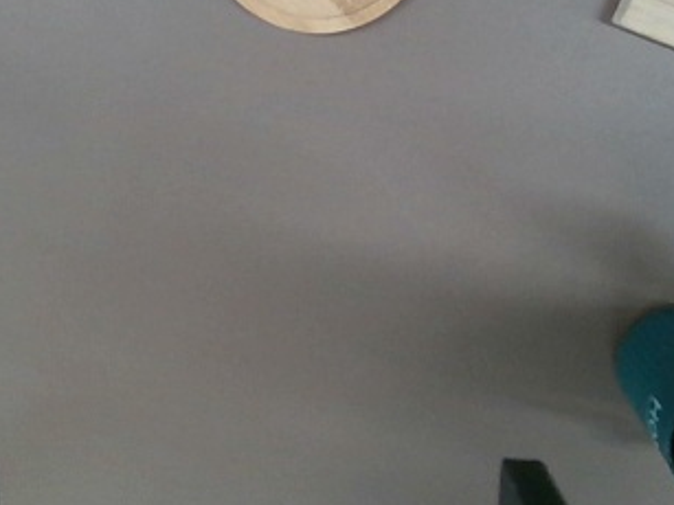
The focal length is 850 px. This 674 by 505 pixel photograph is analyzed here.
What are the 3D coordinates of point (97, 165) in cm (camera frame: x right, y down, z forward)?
(-15.0, -5.5, 52.6)

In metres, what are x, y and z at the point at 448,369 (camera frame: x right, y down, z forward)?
(0.073, 0.076, 0.574)

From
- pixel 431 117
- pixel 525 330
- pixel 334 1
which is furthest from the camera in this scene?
pixel 525 330

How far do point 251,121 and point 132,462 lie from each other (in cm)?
25.4

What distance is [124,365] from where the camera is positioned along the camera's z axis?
0.571 meters

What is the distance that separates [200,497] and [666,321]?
13.08 inches

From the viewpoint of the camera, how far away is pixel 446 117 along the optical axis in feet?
1.701

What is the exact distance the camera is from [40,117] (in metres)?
0.515

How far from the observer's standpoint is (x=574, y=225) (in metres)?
0.542

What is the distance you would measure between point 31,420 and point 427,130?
33.1cm

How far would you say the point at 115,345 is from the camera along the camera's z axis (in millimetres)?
566

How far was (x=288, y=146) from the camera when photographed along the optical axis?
523 mm

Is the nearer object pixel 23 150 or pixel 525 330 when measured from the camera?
pixel 23 150

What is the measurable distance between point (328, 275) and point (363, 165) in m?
0.076

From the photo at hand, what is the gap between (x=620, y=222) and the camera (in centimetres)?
54.2

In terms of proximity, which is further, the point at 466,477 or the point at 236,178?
the point at 466,477

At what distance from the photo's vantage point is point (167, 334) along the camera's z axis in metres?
0.564

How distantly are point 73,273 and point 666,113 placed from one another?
385 millimetres

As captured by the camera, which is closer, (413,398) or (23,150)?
(23,150)

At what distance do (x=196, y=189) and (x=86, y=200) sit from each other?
0.232 ft

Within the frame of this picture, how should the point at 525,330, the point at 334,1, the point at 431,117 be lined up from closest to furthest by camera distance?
the point at 334,1, the point at 431,117, the point at 525,330

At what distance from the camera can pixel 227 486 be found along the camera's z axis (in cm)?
60.2

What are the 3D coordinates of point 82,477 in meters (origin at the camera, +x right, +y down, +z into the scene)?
(-0.178, 0.156, 0.598)
